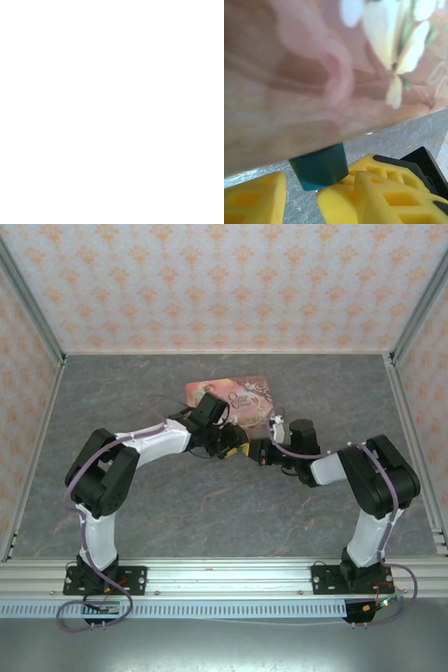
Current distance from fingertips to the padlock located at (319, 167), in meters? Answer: about 0.018 m
